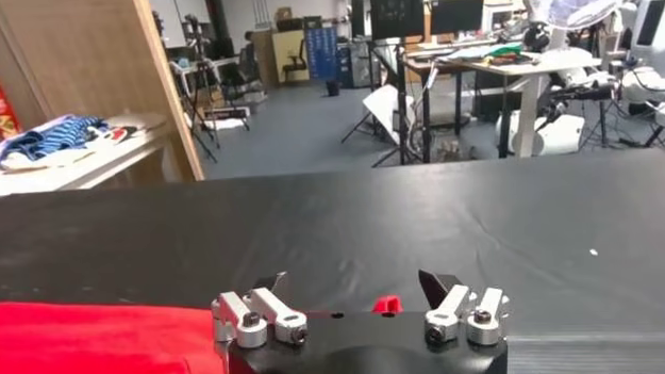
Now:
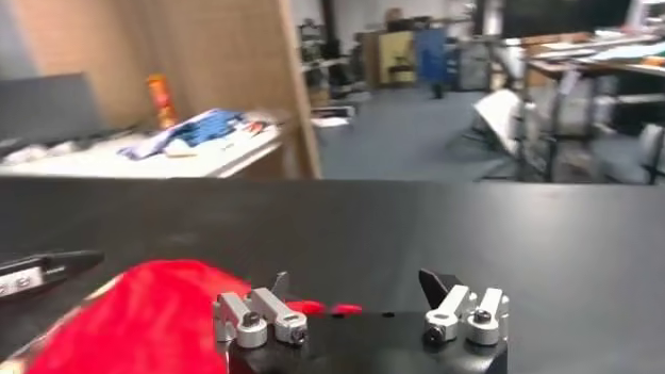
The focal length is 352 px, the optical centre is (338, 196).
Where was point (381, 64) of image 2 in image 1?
[276, 63]
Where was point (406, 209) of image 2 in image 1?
[258, 201]
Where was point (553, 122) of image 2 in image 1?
[424, 113]
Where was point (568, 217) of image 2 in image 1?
[390, 194]
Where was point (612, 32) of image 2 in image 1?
[469, 34]
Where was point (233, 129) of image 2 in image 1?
[94, 136]
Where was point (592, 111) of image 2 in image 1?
[460, 102]
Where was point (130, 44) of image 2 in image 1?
out of view
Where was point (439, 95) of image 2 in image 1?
[333, 92]
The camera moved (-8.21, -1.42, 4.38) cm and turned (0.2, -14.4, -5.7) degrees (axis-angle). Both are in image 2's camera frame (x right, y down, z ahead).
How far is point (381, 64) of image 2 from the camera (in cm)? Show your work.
Match in image 1: (276, 63)
Lens distortion: small
Without the rotation = (276, 63) rotated by (-0.2, 14.4, 5.7) degrees = (378, 64)
Parallax in x = 378 - 381 = -3 px, too small to triangulate
Estimated depth: about 676.0 cm
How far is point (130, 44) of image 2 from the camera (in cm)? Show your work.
Match in image 1: out of view, so can't triangulate
Estimated depth: about 153.1 cm
